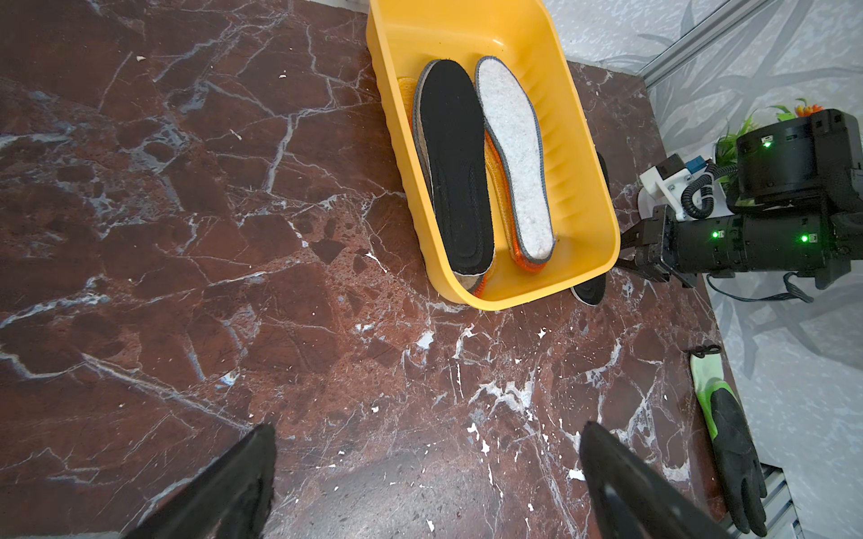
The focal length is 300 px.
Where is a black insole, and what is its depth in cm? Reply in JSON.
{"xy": [451, 113], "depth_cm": 33.8}
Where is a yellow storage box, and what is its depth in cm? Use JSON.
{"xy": [415, 32], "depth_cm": 37.7}
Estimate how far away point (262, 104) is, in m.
0.29
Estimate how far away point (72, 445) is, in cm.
20.1
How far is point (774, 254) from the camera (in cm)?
27.9
